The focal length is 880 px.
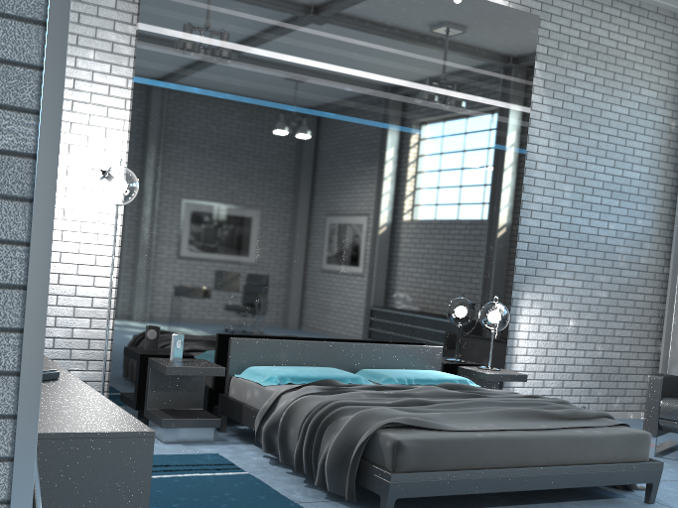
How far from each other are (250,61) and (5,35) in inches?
197

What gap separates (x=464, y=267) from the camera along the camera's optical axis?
23.9ft

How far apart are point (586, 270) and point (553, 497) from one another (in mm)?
3494

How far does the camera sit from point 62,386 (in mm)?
3345

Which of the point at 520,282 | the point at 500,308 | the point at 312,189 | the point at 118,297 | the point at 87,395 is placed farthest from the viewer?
the point at 520,282

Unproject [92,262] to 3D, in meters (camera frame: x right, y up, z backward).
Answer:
(-1.67, -0.06, -5.96)

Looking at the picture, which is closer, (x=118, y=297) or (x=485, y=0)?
(x=118, y=297)

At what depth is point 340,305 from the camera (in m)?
6.74

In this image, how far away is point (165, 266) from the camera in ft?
19.9

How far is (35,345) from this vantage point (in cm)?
146

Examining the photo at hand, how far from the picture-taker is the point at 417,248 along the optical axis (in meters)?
7.06

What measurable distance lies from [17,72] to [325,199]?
5.22 m

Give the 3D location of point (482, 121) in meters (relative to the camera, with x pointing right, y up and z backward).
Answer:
(1.19, 1.09, -7.33)

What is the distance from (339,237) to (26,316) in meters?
5.29

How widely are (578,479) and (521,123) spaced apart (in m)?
3.61

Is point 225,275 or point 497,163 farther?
point 497,163

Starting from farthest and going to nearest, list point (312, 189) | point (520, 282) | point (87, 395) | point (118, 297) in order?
point (520, 282)
point (312, 189)
point (118, 297)
point (87, 395)

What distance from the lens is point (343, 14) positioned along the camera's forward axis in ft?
21.9

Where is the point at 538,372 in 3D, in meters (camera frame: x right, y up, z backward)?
(1.81, -1.08, -7.93)

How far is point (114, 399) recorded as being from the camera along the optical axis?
19.4ft

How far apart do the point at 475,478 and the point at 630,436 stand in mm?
1176

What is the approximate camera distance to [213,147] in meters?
6.20

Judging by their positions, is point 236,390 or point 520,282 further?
point 520,282
